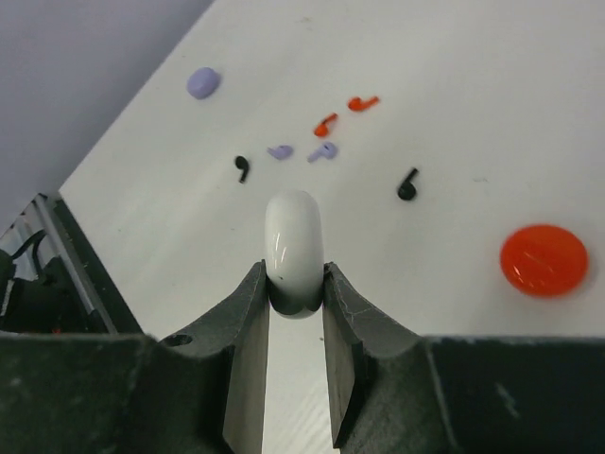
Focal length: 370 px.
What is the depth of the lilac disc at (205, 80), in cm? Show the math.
True size ≈ 4.9 cm
Edge pixels: (192, 96), (214, 70)
Size in the image = √((214 − 192)² + (96 − 70)²) = 34 px
Distance = focal length × true size / size in the image = 370 × 4.9 / 34 = 53.3 cm
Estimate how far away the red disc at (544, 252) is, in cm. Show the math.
True size ≈ 4.8 cm
Edge pixels: (544, 224), (544, 297)
Size in the image = 297 − 224 = 73 px
Distance = focal length × true size / size in the image = 370 × 4.8 / 73 = 24.3 cm
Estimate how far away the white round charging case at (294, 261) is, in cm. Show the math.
True size ≈ 4.6 cm
Edge pixels: (294, 190), (294, 316)
Size in the image = 316 − 190 = 126 px
Distance = focal length × true size / size in the image = 370 × 4.6 / 126 = 13.5 cm
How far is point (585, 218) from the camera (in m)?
0.247
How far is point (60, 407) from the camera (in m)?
0.030
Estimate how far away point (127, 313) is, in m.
0.428
